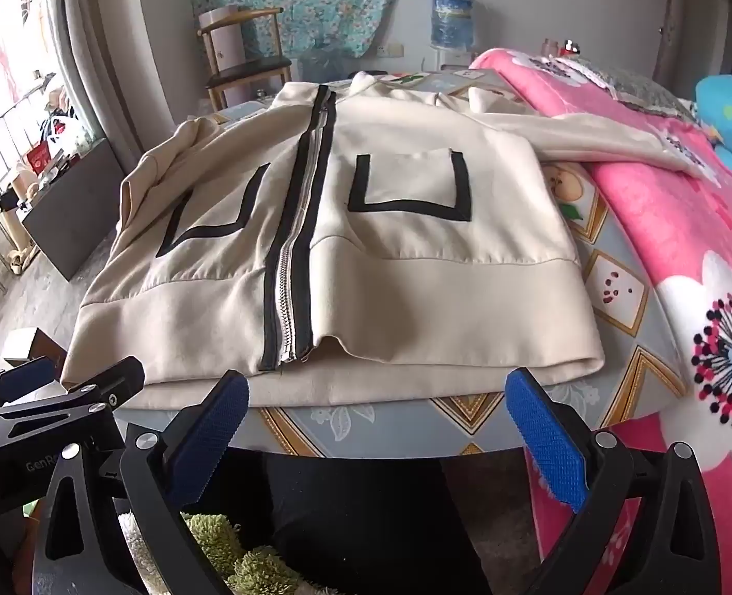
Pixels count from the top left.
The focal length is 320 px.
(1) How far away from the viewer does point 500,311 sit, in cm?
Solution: 20.5 centimeters.
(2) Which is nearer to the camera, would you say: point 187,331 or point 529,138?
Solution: Point 187,331.
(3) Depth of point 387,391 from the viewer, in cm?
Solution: 18.4 centimeters.
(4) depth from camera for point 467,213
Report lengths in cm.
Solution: 25.9 centimeters.
